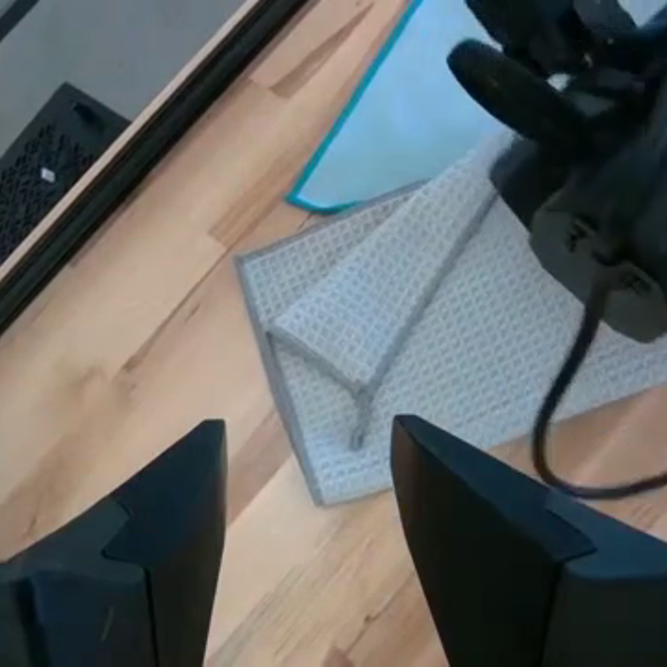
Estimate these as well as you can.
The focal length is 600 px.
How far should the fingers shift up or down, in the wrist frame, to be in line with the light blue towel @ (x=412, y=123) in m? Answer in JSON. Positive means up. Answer: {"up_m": 0.055}
Please report the left/right offset of the light blue towel @ (x=412, y=123) from the gripper. (in m) Answer in JSON. Count right as positive. Answer: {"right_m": 0.103}
How far away along the pointing direction is the light blue towel @ (x=412, y=123) from the gripper fingertips in m? Answer in JSON. Answer: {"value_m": 0.353}
